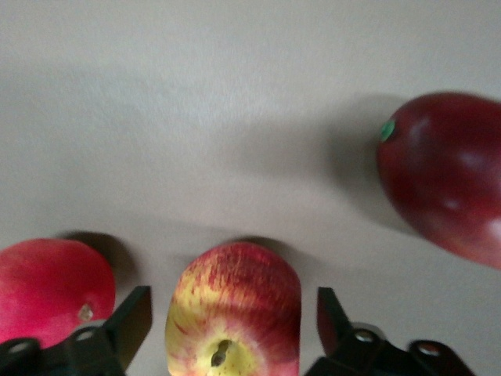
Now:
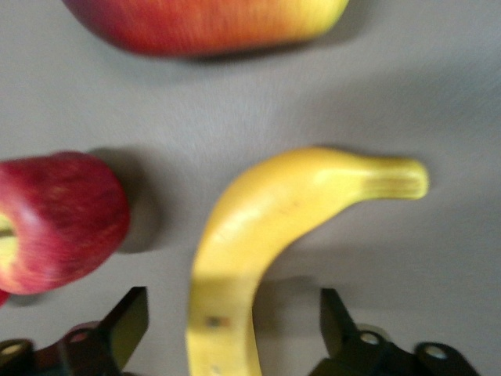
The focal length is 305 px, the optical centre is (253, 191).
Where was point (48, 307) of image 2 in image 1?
hidden
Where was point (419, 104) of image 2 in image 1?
out of view
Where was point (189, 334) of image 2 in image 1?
out of view
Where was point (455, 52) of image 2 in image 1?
out of view
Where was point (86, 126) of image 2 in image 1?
[275, 217]
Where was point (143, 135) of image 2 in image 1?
[333, 253]
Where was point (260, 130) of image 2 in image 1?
[444, 300]
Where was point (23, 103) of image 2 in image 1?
[214, 162]
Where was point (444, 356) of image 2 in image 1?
on the gripper
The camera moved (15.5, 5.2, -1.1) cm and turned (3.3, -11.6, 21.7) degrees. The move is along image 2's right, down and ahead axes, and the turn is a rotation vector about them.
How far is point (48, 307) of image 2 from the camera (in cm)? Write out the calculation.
In image 1: hidden, so can't triangulate
Depth ≈ 22.8 cm
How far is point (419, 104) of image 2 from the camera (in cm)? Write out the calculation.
In image 1: out of view, so can't triangulate
Depth ≈ 13.2 cm
